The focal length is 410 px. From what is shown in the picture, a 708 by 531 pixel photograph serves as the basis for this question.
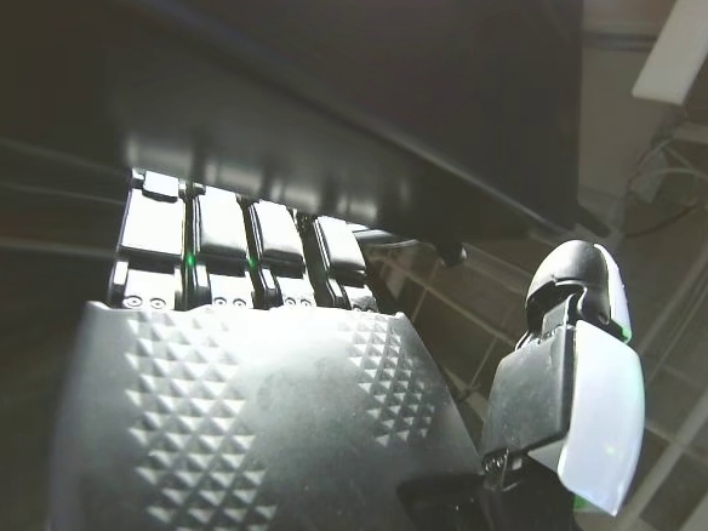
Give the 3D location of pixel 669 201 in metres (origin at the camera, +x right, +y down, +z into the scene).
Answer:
(1.397, -0.285, 1.701)

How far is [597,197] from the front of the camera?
5.940 feet

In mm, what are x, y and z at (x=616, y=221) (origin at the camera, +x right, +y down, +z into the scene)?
(1218, -207, 1807)

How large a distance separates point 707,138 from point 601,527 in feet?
6.756

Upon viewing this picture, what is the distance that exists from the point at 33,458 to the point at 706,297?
2337 millimetres

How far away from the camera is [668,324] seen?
71.12 inches

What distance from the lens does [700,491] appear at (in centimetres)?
174.4

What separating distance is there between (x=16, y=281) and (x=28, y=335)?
3.18 inches

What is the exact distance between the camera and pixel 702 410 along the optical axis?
1692 millimetres

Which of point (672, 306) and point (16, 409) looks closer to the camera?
point (16, 409)

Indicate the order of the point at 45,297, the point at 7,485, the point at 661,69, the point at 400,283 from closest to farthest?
the point at 7,485 → the point at 45,297 → the point at 661,69 → the point at 400,283

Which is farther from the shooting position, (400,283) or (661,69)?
(400,283)

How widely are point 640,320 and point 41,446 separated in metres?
2.250

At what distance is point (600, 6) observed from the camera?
168.1 cm

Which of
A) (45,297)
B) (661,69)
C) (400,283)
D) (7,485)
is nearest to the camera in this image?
(7,485)

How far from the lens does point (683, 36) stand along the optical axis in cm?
137.8

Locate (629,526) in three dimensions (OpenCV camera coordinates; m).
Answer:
(1.468, 1.391, 1.939)

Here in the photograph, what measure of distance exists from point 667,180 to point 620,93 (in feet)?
1.406

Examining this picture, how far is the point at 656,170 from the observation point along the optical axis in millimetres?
1681

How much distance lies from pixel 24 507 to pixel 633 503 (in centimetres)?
258.7

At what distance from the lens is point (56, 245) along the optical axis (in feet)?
1.965

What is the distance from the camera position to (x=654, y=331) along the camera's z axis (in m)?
1.842
